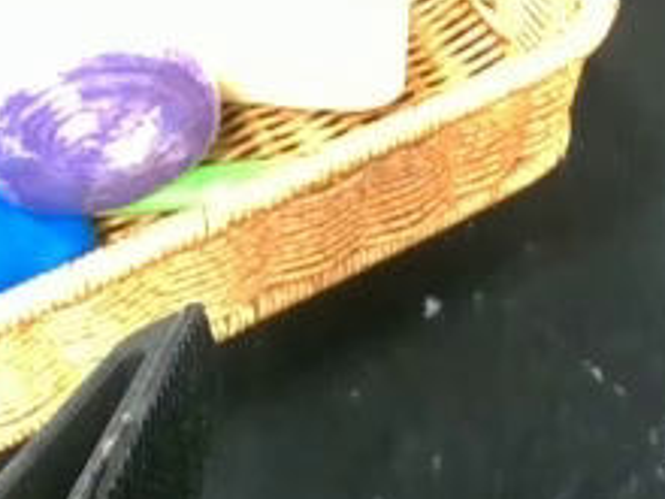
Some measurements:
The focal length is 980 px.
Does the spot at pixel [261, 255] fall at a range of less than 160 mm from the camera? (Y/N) N
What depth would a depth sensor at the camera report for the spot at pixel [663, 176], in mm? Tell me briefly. Close to 332 mm.
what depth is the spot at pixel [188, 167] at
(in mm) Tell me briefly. I'd say 290 mm.
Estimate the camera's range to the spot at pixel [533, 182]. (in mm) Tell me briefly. Looks like 332 mm.
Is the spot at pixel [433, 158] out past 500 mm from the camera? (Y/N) N
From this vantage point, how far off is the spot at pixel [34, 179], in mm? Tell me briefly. The depth is 272 mm.
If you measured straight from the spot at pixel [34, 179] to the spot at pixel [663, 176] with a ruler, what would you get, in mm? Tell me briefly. The distance is about 200 mm.
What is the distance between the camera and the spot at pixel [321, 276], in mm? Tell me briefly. Its depth is about 306 mm.
